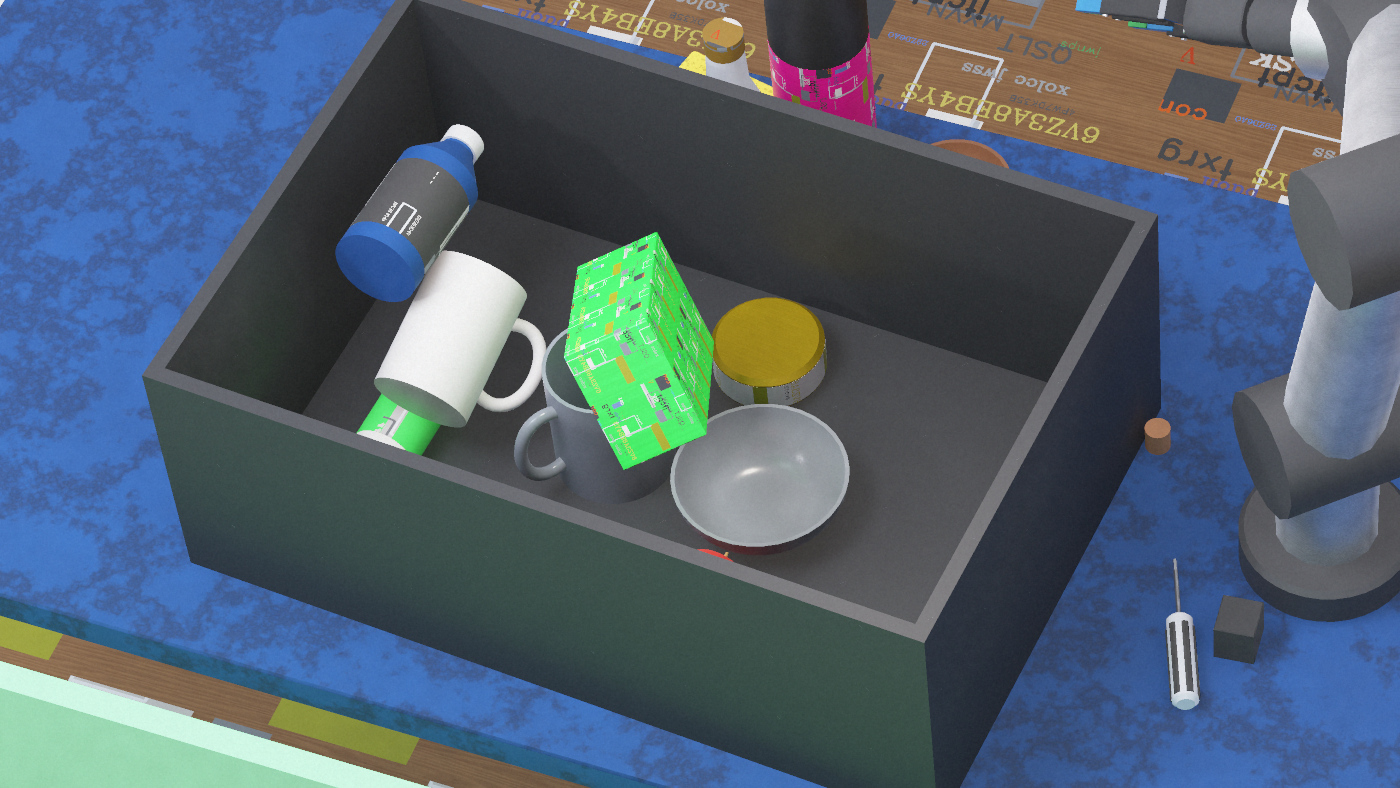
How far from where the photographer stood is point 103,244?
13.227 ft

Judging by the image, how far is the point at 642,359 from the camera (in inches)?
141.30

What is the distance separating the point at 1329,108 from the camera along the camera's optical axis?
5.090 metres

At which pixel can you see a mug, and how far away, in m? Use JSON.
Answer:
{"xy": [457, 342], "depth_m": 3.784}

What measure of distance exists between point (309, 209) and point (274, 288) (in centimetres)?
6.4

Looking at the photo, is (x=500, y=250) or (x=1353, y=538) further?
(x=500, y=250)

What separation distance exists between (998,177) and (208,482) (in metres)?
0.603

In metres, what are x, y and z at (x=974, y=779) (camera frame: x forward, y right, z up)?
(3.661, 0.192, -0.269)

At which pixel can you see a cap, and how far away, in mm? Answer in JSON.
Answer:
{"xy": [1157, 436], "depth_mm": 3810}

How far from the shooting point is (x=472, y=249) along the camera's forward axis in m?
3.995

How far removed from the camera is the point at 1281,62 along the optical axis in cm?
513.2

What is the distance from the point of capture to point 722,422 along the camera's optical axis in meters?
3.824

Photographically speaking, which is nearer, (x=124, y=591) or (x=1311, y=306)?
(x=1311, y=306)

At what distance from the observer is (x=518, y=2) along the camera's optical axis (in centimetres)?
526.3

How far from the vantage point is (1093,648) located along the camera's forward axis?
3722mm

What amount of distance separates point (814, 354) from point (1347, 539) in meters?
0.431

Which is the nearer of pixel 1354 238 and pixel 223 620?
pixel 1354 238

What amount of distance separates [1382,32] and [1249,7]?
173 mm

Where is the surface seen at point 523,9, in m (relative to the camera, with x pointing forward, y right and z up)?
(5.256, -0.177, 0.386)
